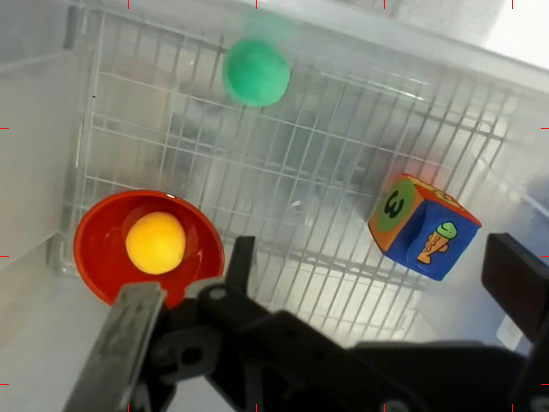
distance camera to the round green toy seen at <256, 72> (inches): 15.0
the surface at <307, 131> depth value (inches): 18.4
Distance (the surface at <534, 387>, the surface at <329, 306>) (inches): 19.6
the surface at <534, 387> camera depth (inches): 2.8
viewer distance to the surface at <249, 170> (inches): 19.1
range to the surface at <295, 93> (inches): 17.8
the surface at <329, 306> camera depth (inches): 22.0
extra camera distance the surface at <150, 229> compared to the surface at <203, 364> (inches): 13.7
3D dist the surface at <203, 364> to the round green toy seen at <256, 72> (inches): 12.2
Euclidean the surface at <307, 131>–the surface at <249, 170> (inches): 3.1
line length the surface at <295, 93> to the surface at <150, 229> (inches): 8.5
